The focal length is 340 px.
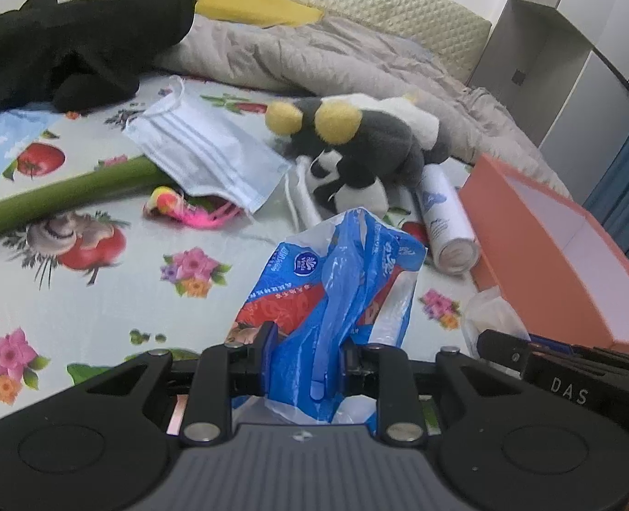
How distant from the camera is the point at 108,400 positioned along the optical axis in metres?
0.060

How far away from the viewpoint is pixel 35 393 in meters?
0.153

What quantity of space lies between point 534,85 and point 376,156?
6.913 ft

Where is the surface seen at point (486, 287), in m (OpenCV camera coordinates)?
(0.211, 0.040, 0.384)

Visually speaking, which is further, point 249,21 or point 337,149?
point 249,21

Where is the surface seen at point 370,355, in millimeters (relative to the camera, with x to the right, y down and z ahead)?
(18, 32, 104)

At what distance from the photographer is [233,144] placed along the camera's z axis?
0.351 metres

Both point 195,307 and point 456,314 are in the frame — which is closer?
point 195,307

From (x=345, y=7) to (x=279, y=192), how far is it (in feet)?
5.672

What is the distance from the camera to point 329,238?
16.9 centimetres

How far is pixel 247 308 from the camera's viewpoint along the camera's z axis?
15.2cm

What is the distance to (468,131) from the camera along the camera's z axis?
2.339 feet

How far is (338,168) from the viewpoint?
1.079 feet

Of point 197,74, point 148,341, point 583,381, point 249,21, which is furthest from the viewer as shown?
point 249,21

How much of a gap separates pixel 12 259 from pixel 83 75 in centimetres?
32.9

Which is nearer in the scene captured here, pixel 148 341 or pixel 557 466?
pixel 557 466

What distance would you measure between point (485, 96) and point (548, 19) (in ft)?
3.318

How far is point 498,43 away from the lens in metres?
1.623

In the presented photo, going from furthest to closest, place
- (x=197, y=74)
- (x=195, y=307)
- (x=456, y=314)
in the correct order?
1. (x=197, y=74)
2. (x=456, y=314)
3. (x=195, y=307)

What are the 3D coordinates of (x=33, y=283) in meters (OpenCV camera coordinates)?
(-0.223, 0.023, 0.205)

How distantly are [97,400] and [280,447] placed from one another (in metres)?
0.042

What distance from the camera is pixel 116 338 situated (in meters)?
0.208

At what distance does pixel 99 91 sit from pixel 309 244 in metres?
0.463
